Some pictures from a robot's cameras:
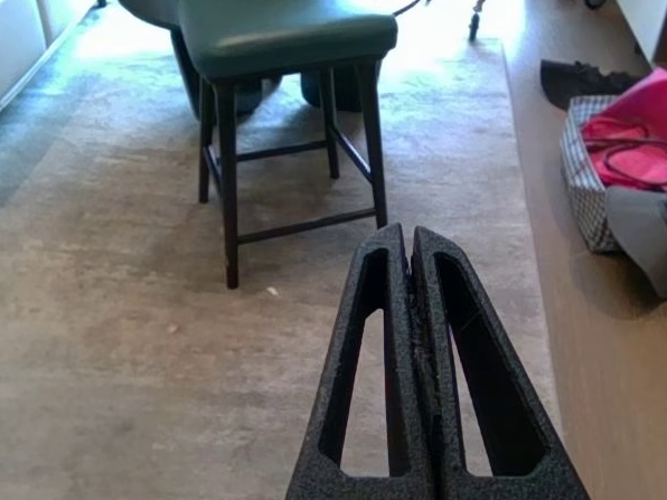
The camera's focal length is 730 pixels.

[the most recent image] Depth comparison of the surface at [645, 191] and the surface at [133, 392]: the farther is the surface at [645, 191].
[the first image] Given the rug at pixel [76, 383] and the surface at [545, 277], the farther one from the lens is the surface at [545, 277].
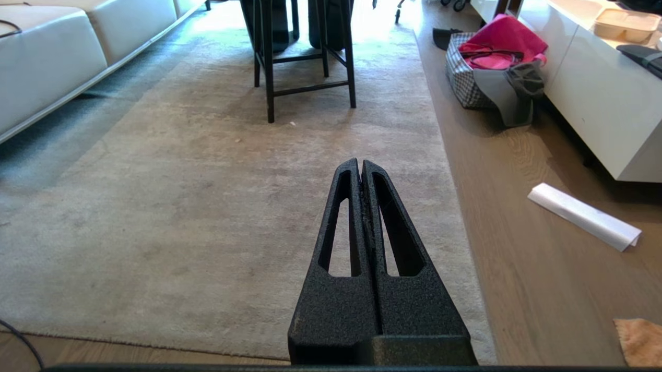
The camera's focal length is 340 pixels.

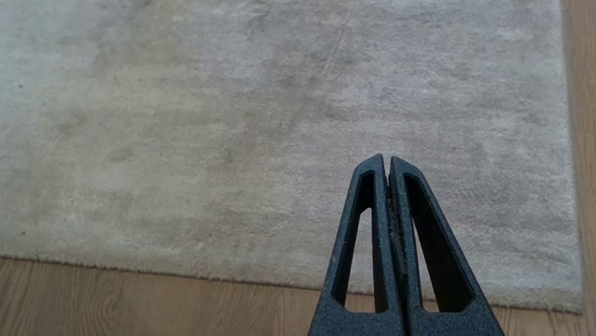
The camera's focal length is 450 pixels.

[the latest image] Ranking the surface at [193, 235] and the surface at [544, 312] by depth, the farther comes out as the surface at [193, 235].
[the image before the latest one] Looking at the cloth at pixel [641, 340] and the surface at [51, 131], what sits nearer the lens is the cloth at pixel [641, 340].
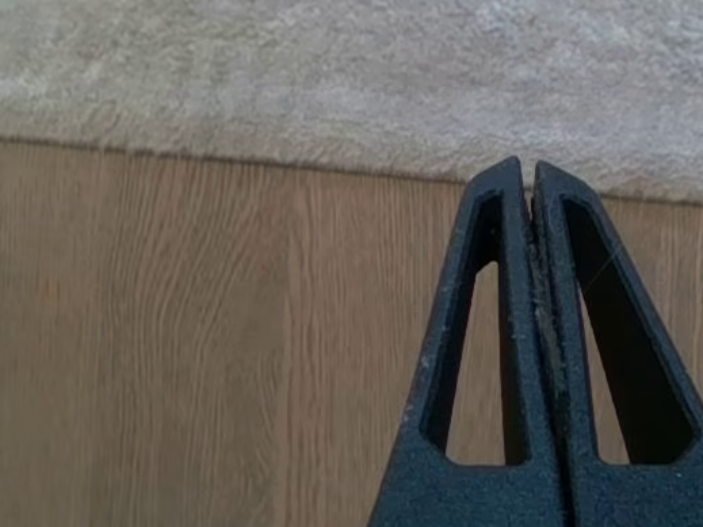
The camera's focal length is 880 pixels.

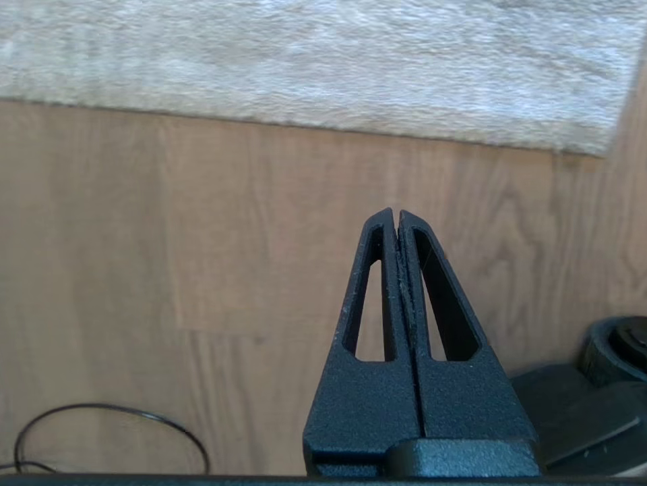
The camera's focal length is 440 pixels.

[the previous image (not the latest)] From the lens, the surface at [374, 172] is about 0.60 m away.
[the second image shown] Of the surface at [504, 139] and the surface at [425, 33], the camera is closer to the surface at [504, 139].
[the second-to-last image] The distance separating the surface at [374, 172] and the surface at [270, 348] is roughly 0.14 m.
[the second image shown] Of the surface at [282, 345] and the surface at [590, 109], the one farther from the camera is the surface at [590, 109].
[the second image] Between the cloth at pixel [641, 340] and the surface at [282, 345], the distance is 0.83 m.
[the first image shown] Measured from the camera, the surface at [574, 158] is 1.95 m away.
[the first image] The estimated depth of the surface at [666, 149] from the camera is 1.90 m.
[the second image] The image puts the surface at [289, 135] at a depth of 1.41 m.
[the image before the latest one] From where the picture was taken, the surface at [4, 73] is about 0.63 m away.
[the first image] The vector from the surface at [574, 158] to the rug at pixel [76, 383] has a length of 1.36 m.
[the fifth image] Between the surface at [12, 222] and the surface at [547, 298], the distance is 0.67 m.
